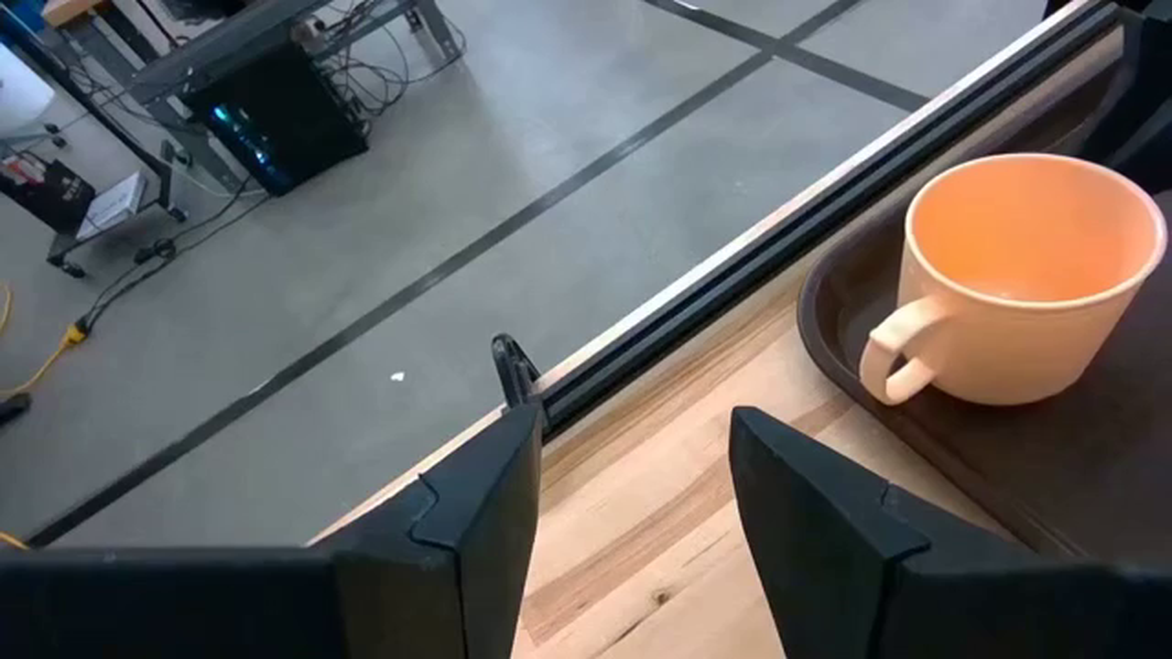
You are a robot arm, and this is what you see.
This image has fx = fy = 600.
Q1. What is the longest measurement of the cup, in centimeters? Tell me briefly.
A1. Looks like 11.5 cm.

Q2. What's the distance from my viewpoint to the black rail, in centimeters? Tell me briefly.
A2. The depth is 37.6 cm.

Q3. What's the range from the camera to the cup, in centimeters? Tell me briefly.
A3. 29.9 cm from the camera.

